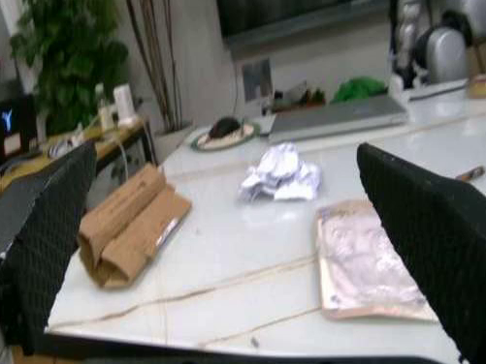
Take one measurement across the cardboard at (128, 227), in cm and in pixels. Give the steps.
Real size ~ 20.8 cm
Endpoints: (87, 270), (169, 185)
Size in pixels = sqrt((169 - 87)**2 + (270 - 185)**2) = 118 px
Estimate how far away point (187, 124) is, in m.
2.80
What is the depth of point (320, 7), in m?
2.29
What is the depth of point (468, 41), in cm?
91.8
